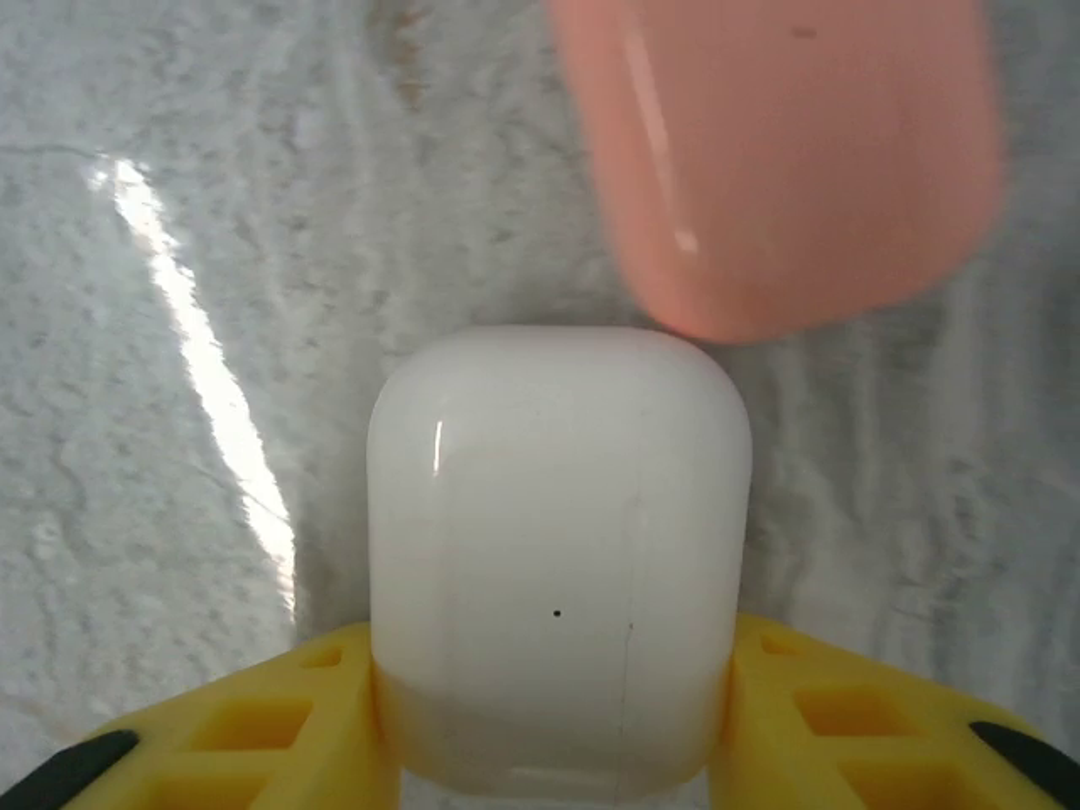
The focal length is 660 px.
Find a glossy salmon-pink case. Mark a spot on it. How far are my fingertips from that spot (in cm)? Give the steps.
Where the fingertips would meet: at (549, 655), depth ≈ 9.3 cm
Glossy salmon-pink case: at (777, 152), depth ≈ 6.8 cm
Ahead = object depth − fingertip depth = 6.8 − 9.3 = -2.5 cm
Right of the fingertips ≈ 2.3 cm
Down from the fingertips ≈ -6.2 cm
Straight-line distance = √(ahead² + right² + down²) = √((-2.5)² + 2.3² + (-6.2)²) = 7.1 cm
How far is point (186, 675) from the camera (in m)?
0.095
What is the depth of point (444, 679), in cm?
7.5
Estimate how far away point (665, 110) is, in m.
0.068
